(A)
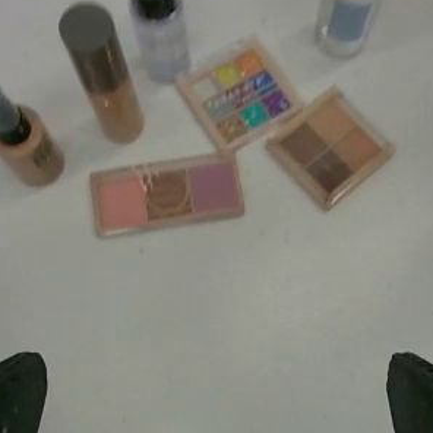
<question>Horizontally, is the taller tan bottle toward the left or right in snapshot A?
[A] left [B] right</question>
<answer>[A] left</answer>
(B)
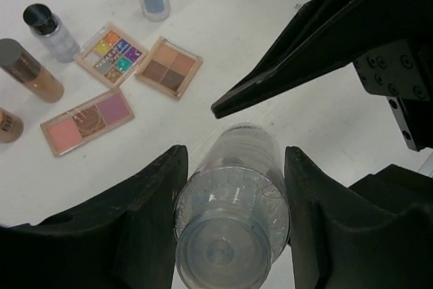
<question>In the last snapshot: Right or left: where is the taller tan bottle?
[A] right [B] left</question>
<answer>[B] left</answer>
